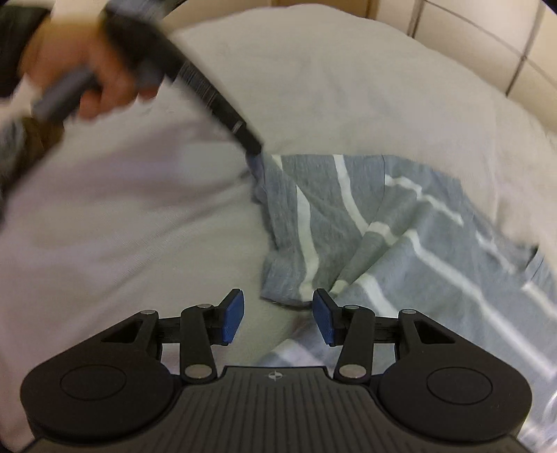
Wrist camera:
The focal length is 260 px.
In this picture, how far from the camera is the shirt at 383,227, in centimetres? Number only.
20.9
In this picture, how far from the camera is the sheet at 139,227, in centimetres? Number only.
21.8
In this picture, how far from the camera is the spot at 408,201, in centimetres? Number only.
22.3
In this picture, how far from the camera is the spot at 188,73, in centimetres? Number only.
13.4
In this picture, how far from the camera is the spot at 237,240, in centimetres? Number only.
22.1
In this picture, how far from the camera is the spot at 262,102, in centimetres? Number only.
30.7
